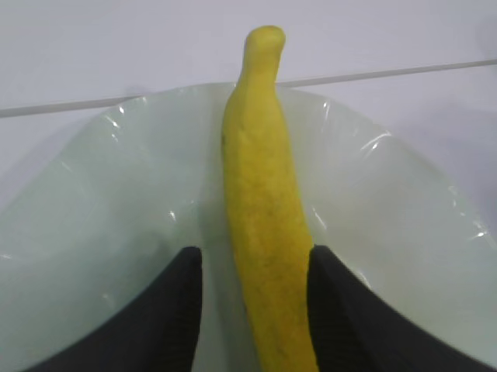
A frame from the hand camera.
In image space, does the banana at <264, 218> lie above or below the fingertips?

The banana at <264, 218> appears above the fingertips in the shot.

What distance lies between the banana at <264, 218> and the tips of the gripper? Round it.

From the fingertips, the distance to the banana at <264, 218> comes to 6 cm.

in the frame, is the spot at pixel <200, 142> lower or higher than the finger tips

In the frame, the spot at pixel <200, 142> appears higher than the finger tips.

